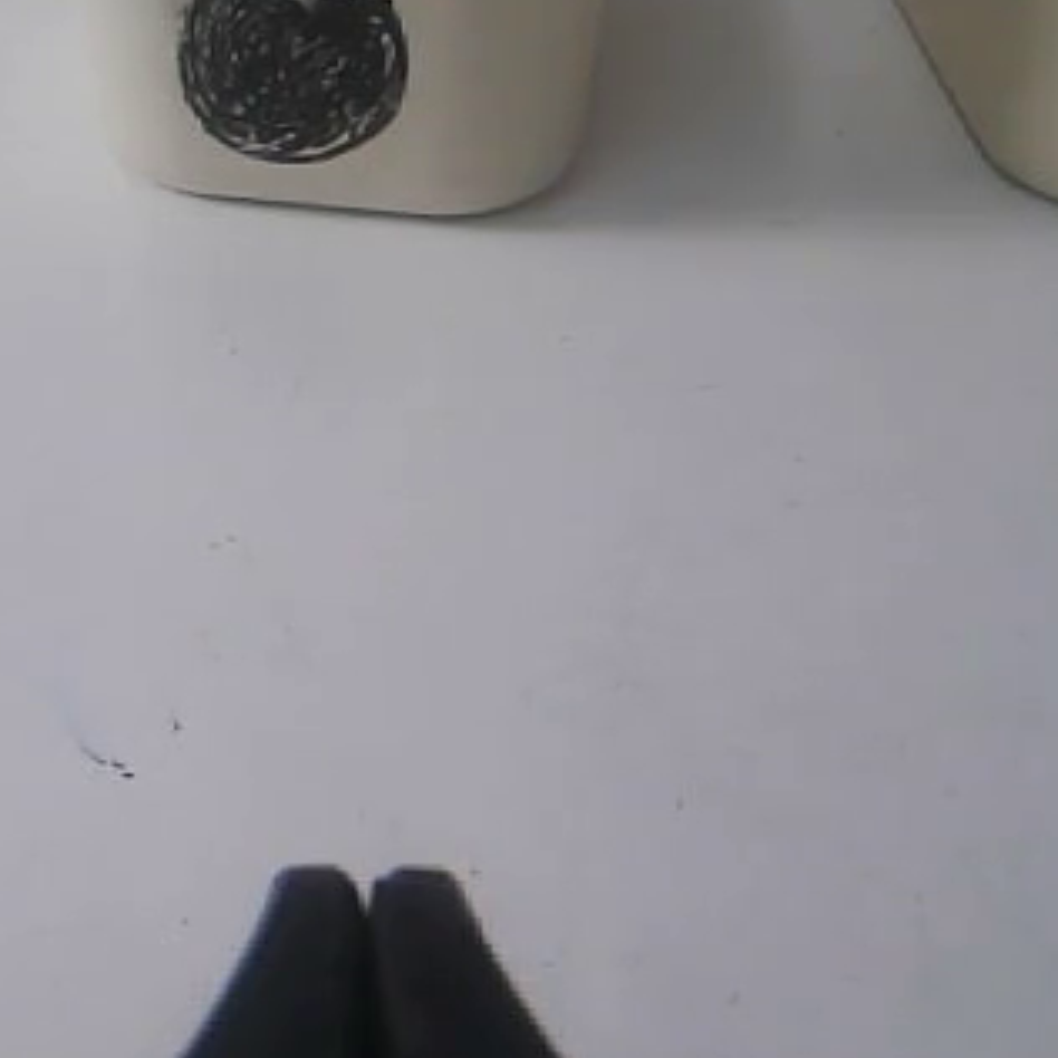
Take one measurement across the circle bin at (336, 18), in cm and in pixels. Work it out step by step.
Real span ≈ 14.8 cm
Edges: (85, 16), (597, 16)
Span in the image = 597 − 85 = 512 px
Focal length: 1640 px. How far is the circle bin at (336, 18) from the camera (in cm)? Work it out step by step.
Distance from the camera = focal length × real span ÷ span in the image = 1640 × 14.8 ÷ 512 = 47.4 cm
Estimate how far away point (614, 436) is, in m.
0.422
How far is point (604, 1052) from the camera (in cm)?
27.7
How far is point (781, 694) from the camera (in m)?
0.348
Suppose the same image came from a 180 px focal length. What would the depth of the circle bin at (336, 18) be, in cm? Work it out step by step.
Distance from the camera = focal length × real span ÷ span in the image = 180 × 14.8 ÷ 512 = 5.2 cm
